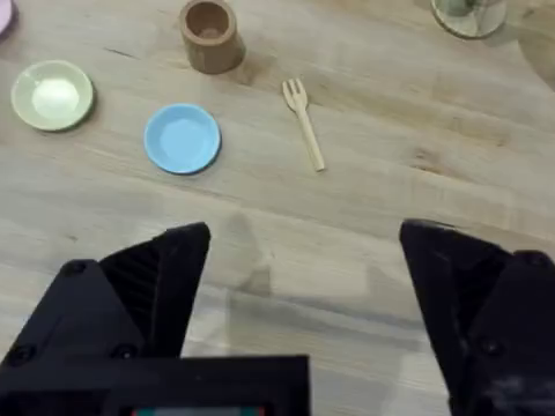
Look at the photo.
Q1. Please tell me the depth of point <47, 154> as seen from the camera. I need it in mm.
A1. About 452 mm from the camera.

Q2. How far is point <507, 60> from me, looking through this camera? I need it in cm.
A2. Maybe 52.2 cm.

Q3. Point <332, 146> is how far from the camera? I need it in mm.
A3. About 479 mm from the camera.

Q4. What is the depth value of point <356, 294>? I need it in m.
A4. Point <356, 294> sits about 0.448 m away.

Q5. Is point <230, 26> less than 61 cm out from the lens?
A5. Yes.

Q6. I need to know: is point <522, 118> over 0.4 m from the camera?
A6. Yes.

